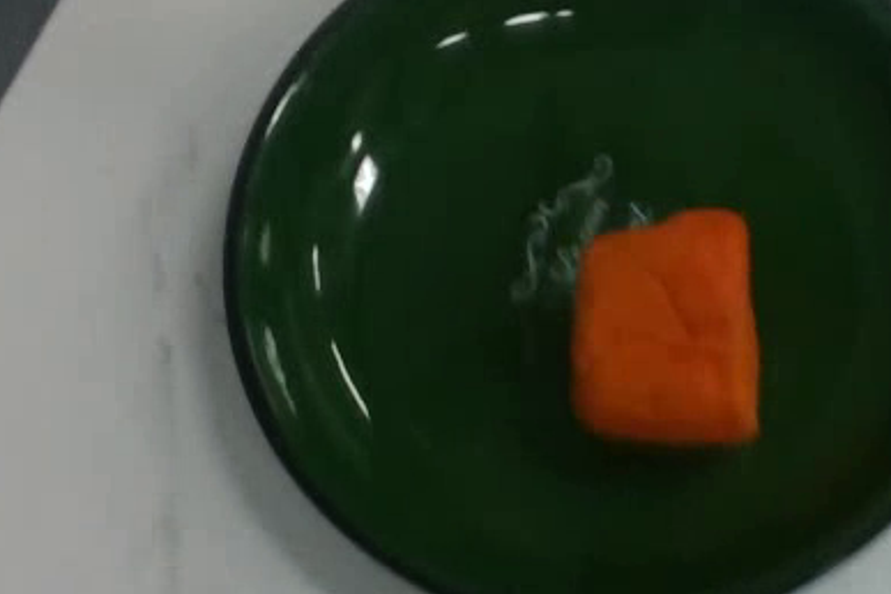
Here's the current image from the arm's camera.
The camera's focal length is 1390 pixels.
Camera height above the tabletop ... 15.6 in.
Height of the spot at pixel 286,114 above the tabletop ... 1.0 in.
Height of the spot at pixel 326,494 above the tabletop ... 1.2 in.
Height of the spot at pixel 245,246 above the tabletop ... 1.0 in.
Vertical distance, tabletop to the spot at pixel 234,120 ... 0.0 in.
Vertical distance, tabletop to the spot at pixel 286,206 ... 0.7 in.
